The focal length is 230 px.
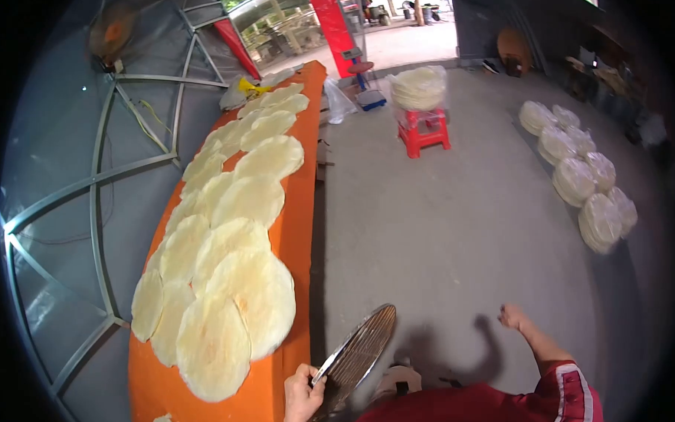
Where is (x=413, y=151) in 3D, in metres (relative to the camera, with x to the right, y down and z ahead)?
(0.596, -0.472, 1.700)

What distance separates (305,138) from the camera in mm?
1101

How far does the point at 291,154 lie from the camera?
0.989 m

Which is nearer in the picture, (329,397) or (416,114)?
(329,397)

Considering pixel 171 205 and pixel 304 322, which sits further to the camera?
pixel 171 205

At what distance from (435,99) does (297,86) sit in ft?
3.292

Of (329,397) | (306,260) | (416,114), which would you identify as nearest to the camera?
(329,397)

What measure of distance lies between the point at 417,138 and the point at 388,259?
0.985 meters

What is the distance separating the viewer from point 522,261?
972mm

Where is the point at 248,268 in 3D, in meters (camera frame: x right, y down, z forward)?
(-0.290, 0.185, 0.681)

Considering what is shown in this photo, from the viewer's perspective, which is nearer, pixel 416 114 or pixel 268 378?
pixel 268 378

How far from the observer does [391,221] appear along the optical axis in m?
1.407

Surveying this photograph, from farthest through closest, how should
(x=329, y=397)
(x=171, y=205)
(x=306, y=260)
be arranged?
(x=171, y=205), (x=306, y=260), (x=329, y=397)

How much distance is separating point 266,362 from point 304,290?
0.338 m

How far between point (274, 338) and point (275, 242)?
1.030ft

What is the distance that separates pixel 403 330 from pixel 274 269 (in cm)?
76.2

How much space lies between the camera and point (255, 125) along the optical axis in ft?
4.195

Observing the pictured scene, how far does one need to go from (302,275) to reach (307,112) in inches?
36.08

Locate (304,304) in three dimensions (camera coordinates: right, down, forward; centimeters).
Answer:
(-12.2, 33.6, 77.1)

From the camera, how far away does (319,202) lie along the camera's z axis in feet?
5.870

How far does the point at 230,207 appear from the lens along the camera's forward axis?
0.890 m

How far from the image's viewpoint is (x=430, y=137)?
1.619 meters

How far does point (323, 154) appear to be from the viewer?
2144 mm
